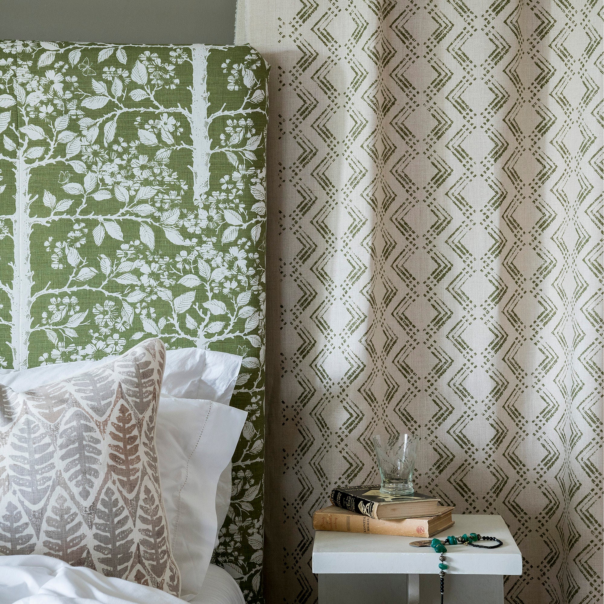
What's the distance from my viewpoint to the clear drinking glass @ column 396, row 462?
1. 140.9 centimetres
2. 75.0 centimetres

1.

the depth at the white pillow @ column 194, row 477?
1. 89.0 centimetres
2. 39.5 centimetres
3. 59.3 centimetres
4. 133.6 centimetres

4.

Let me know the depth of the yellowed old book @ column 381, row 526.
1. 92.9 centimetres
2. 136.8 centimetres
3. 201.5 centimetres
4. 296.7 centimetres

2.

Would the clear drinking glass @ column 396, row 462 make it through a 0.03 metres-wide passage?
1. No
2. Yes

1.

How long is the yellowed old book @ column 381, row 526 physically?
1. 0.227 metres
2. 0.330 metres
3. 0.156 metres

1.

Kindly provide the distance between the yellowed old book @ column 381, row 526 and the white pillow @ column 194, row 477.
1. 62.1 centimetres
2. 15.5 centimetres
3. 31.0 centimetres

3.

